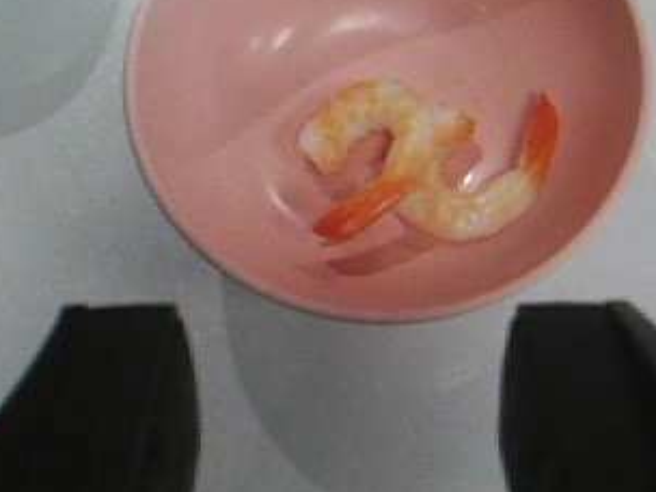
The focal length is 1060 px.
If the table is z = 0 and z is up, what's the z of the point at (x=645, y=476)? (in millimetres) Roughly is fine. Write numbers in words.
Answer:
Two hundred ten millimetres
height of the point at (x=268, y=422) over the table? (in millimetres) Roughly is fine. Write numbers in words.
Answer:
Zero millimetres
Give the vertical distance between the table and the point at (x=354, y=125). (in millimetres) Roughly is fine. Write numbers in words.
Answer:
Seventeen millimetres
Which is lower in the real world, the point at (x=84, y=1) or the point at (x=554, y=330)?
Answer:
The point at (x=84, y=1)
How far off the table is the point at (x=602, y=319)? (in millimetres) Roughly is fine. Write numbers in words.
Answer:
One hundred ninety-four millimetres
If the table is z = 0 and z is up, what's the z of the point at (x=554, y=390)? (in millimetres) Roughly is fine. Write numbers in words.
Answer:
Two hundred one millimetres
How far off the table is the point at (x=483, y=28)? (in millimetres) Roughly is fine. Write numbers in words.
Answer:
Twenty-one millimetres
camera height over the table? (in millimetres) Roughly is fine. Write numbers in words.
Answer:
Three hundred three millimetres
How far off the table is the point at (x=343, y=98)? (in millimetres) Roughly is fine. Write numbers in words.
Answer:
Seventeen millimetres
